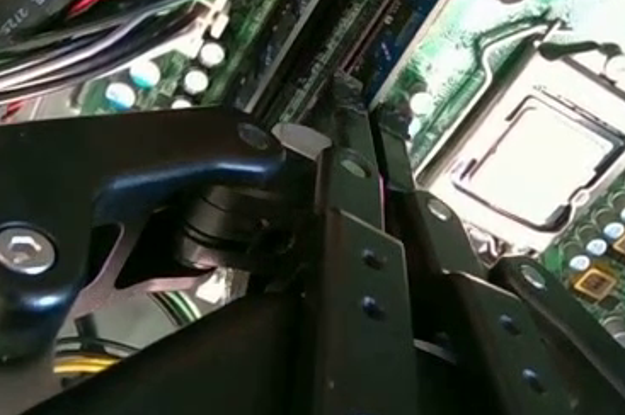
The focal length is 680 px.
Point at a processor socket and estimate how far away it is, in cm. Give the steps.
Position in the image: (550, 133)
Edges: (474, 225), (600, 77)
Size in the image = √((600 − 474)² + (225 − 77)²) = 194 px
True size ≈ 5.4 cm
Depth = focal length × true size / size in the image = 680 × 5.4 / 194 = 18.9 cm
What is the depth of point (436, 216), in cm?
12.5
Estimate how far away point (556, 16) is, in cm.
17.1
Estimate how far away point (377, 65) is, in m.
0.173
